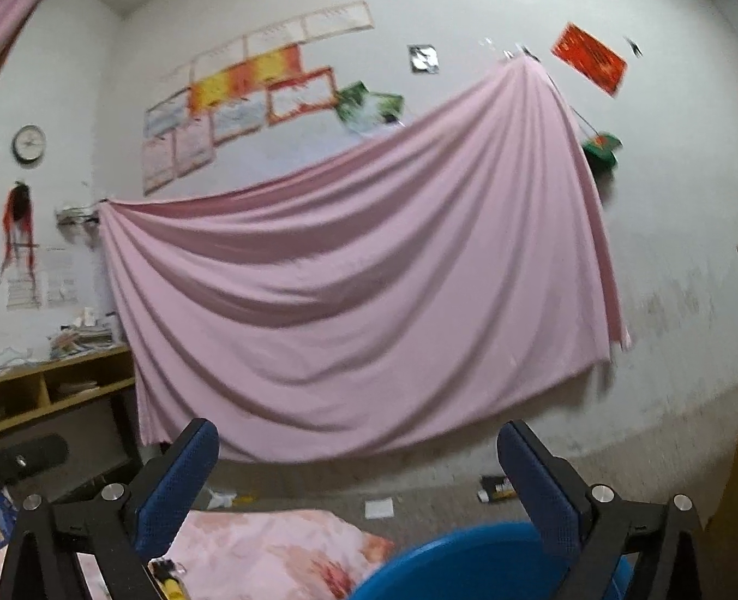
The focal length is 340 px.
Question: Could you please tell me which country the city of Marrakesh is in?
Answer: Marrakesh is in Morocco.

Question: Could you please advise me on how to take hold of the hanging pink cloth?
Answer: Pinch it gently by a loose lower edge and avoid pulling hard, so that it doesn't tear or come off its supports.

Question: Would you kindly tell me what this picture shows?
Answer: It shows a room with a large pink cloth hung on a pale wall, seen from behind two gripper fingers, with a blue tub and a floral fabric item in front.

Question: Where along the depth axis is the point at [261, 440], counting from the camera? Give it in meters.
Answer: 1.008

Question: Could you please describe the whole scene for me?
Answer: This is an indoor room with pale, somewhat worn walls, where a large pink cloth hangs across the middle with papers and certificates stuck up above it. On the left there is a round wall clock and a wooden desk with open compartments and a pile of items on top. In the foreground, between the dark gripper fingers, are a floral pink fabric item and the rim of a blue tub.

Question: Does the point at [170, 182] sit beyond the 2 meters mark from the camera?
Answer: No

